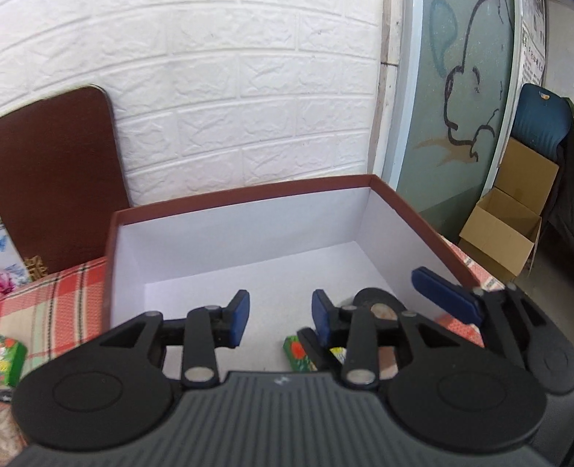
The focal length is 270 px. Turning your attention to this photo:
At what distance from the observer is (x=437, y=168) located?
73.1 cm

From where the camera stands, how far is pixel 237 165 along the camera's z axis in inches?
16.47

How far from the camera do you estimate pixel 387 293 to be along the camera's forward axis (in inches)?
11.47

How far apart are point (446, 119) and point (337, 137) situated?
410 mm

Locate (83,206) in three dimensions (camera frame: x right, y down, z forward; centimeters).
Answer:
(-26.8, -3.5, 28.7)

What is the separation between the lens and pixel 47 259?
0.281 metres

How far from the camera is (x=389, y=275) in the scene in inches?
12.01

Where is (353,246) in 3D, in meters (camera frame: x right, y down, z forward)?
(0.088, 0.017, 0.359)

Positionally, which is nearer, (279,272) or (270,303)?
(270,303)

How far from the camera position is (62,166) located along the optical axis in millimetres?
247

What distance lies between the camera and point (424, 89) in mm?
521

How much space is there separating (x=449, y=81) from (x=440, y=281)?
69.3cm

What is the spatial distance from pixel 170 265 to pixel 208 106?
222 millimetres

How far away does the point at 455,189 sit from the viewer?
0.893 metres

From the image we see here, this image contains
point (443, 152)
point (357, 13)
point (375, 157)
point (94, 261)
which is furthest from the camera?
point (443, 152)

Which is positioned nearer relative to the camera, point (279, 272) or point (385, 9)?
point (279, 272)

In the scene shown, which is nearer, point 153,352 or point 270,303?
point 153,352

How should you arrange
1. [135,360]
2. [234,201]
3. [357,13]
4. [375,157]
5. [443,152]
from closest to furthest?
[135,360] < [234,201] < [357,13] < [375,157] < [443,152]

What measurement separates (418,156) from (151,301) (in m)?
0.679

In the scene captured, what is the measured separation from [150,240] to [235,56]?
271mm

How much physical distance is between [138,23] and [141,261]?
291 millimetres

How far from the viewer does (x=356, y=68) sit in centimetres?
42.9

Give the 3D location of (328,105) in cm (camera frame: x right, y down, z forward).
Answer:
(7.6, -22.7, 44.6)
